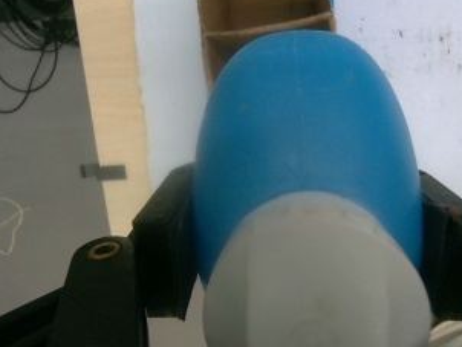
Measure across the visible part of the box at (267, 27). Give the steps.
Actual size ~ 9.8 cm
Edges: (202, 35), (333, 21)
Apparent size = sqrt((333 - 202)**2 + (35 - 21)**2) = 132 px
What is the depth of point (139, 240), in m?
0.070
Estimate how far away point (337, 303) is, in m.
0.048
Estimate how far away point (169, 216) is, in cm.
7.1
